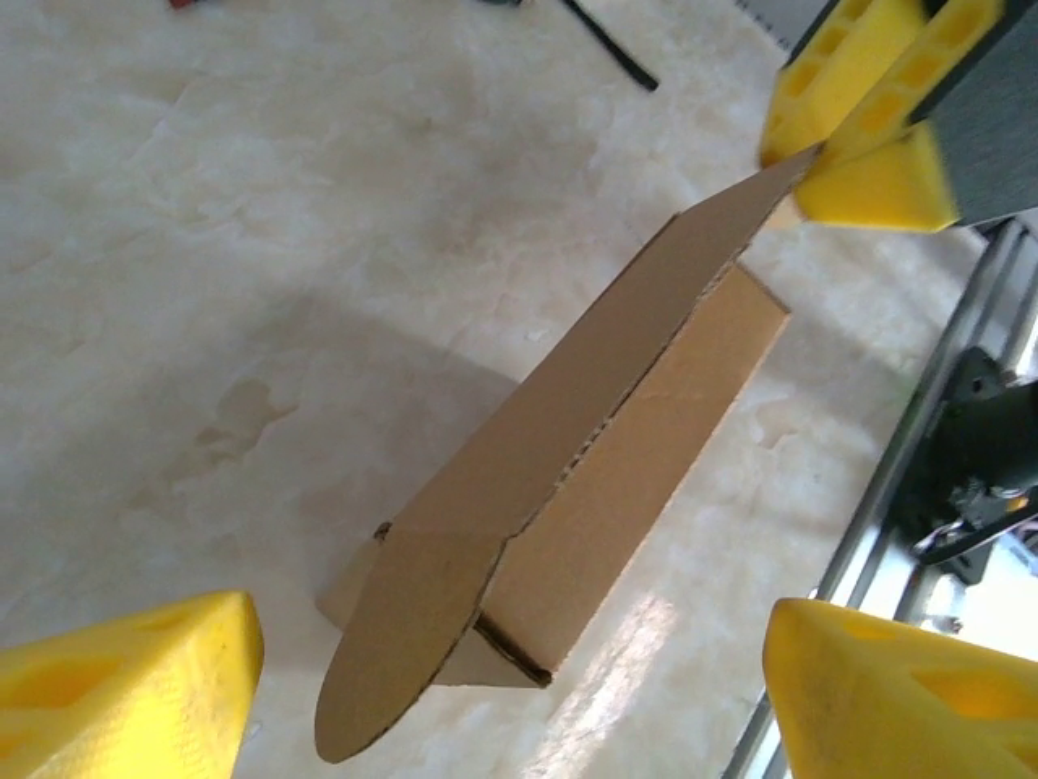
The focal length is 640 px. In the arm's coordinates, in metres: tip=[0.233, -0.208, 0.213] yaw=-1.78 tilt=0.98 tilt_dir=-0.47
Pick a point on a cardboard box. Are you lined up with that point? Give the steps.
Cardboard box: at (484, 583)
Going straight down, the gripper lands at: (337, 685)
Gap right in the picture ~ -0.003 m
Gap up in the picture ~ 0.006 m
Picture right, in the arm's axes = (cos(yaw), sin(yaw)) = (cos(-1.78), sin(-1.78)) = (-0.208, -0.978)
Picture up, in the arm's axes = (-sin(yaw), cos(yaw)) = (0.978, -0.208)
Move = gap right * picture right + gap up * picture up = -0.003 * (-0.208, -0.978) + 0.006 * (0.978, -0.208) = (0.006, 0.002) m
Target = tip + move = (0.233, -0.208) + (0.006, 0.002) = (0.239, -0.206) m
Length of the move = sqrt(0.006**2 + 0.002**2) = 0.006 m
Lined up (within 0.02 m)? 0.006 < 0.02, so yes
